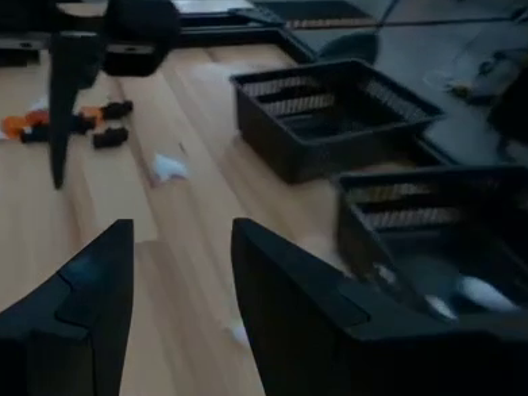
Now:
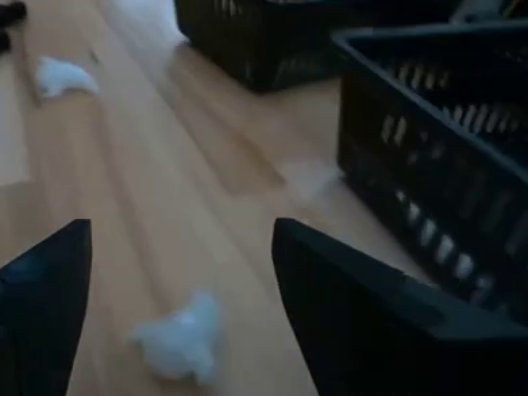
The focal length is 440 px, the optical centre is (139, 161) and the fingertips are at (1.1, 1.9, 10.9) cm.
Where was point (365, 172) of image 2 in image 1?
[346, 244]
